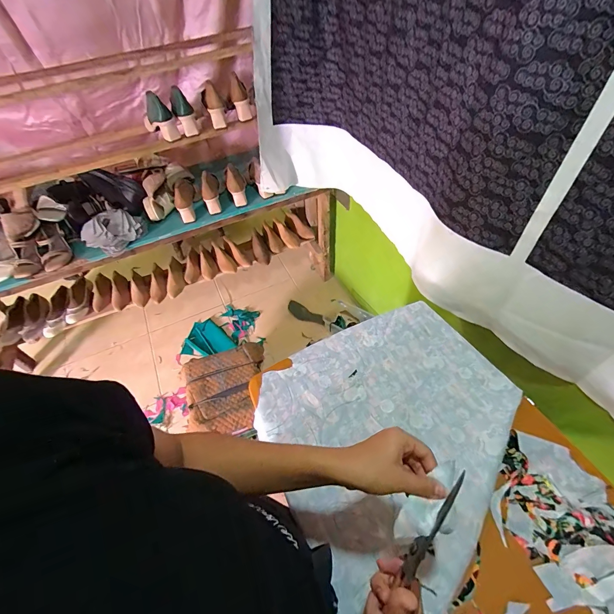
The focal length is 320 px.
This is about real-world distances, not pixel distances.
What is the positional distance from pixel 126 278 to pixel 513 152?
1653 millimetres

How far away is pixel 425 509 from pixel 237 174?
1.255 m

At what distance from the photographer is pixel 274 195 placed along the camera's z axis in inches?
50.14

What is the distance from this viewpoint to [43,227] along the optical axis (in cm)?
116.0

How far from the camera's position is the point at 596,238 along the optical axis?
1.792 feet

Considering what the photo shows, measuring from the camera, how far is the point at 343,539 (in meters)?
0.500

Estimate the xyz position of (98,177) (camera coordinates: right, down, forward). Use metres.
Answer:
(-0.767, -0.475, 1.197)

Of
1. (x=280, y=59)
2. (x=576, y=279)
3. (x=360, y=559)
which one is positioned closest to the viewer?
(x=360, y=559)

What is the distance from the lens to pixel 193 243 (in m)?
2.011

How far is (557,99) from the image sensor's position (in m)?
0.499

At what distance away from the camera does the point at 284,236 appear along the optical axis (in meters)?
1.708

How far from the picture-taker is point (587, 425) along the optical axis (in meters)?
0.767

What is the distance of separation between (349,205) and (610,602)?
1.350 metres

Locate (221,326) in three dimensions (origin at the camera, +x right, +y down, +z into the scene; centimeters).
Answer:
(-44.8, 10.2, 170.3)

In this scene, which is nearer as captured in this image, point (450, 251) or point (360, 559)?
point (360, 559)

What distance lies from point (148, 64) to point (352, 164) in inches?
31.08

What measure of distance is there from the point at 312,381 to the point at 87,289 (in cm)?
145.2

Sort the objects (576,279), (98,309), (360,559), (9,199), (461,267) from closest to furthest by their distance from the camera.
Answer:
(360,559), (576,279), (461,267), (9,199), (98,309)

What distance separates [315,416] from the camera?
24.71 inches

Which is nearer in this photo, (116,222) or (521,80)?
(521,80)

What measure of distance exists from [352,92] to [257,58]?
32.2 centimetres

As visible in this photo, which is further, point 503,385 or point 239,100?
point 239,100

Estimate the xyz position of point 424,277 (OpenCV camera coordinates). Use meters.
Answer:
(0.340, -0.085, 0.942)
